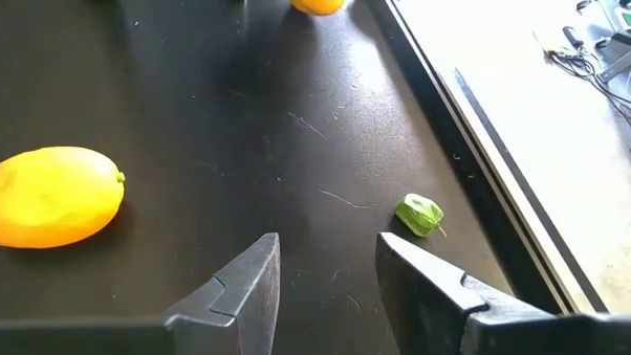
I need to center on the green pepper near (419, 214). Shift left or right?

Confirmed: right.

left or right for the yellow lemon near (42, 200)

Hmm, left.

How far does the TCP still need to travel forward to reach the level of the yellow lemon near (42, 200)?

7.0 centimetres in the pointing direction.

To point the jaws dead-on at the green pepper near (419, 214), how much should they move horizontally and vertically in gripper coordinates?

It's 8.7 centimetres right and 6.2 centimetres down in the gripper's frame.

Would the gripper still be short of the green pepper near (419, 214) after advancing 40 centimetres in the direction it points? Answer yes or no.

no

